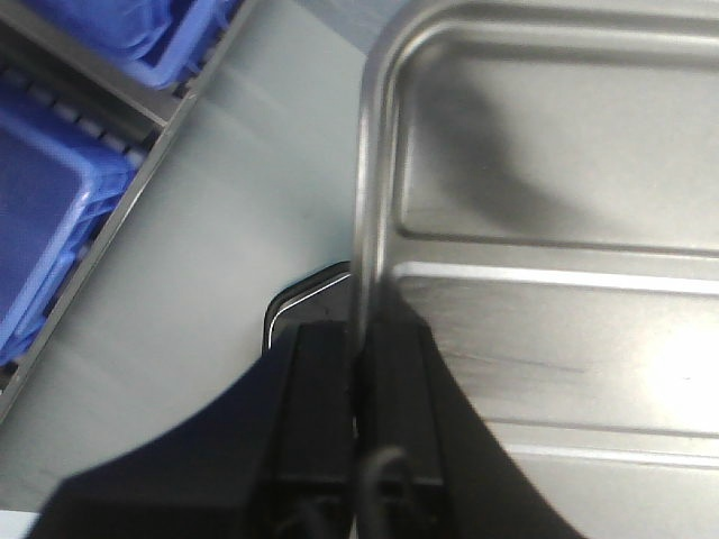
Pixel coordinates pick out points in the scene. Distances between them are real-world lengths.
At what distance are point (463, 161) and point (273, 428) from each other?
0.075 m

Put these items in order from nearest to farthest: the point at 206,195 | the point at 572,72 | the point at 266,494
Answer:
the point at 266,494 → the point at 572,72 → the point at 206,195

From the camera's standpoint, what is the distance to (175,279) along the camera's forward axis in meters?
0.935

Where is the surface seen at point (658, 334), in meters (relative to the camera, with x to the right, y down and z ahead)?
(0.077, 0.022, 0.138)

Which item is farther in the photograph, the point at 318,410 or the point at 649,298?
the point at 649,298

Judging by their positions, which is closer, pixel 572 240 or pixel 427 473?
pixel 427 473

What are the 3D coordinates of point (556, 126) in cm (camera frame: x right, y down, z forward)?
(4.6, -2.6, 12.2)

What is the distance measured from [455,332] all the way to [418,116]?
5.3 centimetres

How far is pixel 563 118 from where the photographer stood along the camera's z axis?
12.1 cm

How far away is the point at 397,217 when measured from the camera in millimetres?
127

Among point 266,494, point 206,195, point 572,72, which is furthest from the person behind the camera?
point 206,195

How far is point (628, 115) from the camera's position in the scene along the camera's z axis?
12.3cm

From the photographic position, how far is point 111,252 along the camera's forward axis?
3.188 ft

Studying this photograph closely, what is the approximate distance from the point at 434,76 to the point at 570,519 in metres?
0.124

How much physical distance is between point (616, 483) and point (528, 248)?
0.236ft

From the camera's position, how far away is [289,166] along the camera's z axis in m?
0.954

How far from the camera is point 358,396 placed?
99mm

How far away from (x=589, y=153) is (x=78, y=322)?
997 mm

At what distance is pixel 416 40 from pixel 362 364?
0.213ft

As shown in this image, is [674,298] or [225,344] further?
[225,344]

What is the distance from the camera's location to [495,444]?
76mm

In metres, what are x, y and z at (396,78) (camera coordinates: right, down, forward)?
(0.010, -0.034, 0.113)

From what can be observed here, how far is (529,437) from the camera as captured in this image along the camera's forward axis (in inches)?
5.74
